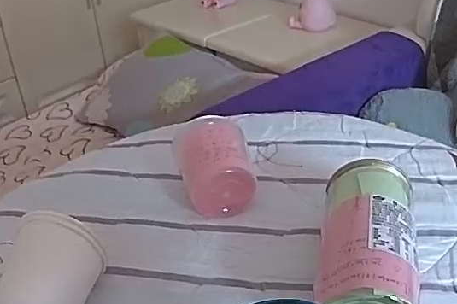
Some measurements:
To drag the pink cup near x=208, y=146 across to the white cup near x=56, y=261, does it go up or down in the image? down
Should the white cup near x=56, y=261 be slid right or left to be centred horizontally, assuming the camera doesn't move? right
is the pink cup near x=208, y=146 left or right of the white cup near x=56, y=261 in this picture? right
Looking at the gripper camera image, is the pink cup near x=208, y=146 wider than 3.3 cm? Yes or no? yes
